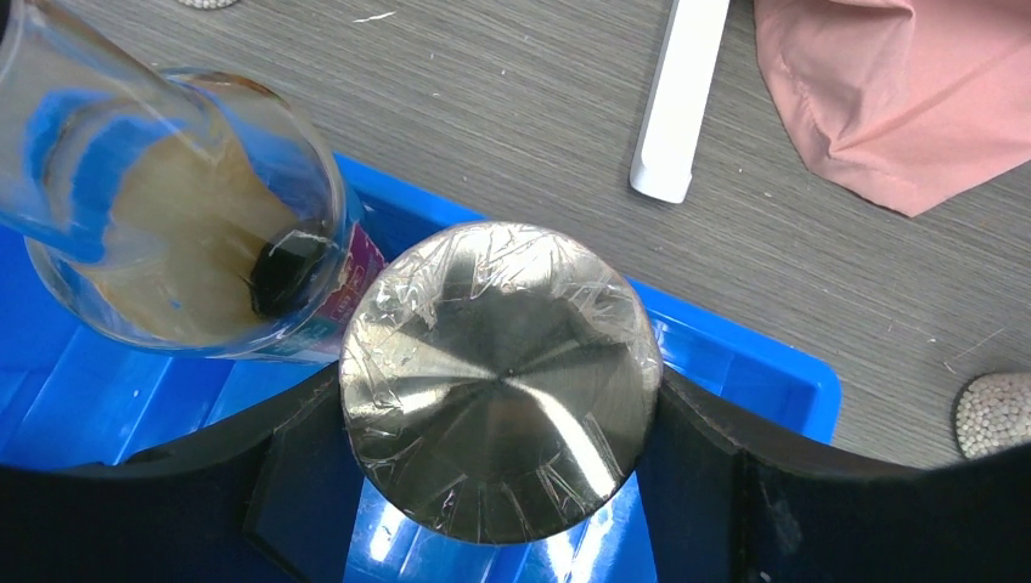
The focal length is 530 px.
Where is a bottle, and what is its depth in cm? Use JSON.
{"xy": [180, 205], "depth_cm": 9.7}
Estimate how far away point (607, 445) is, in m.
0.109
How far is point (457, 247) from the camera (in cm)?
11.2
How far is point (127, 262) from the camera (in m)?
0.096
